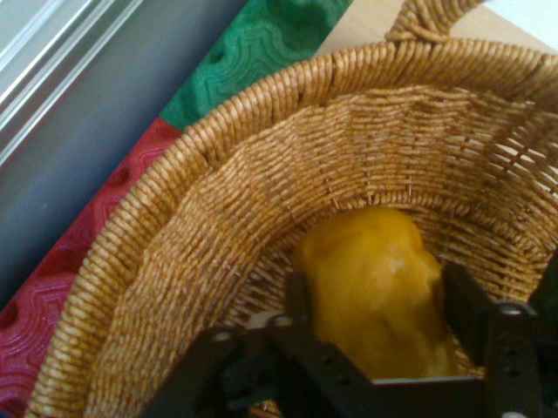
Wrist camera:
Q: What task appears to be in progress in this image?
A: Picking or placing a yellow object in a basket
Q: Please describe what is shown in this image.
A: A black gripper is positioned around a glossy, rounded yellow object inside a brown woven basket, with red and green patterned fabric and a grey metallic surface beside it.
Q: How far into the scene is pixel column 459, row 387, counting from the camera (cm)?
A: 11.1cm.
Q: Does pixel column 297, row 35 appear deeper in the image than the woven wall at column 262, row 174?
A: Yes.
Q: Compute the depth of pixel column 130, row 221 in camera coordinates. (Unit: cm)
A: 17.2cm.
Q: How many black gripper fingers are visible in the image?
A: Two
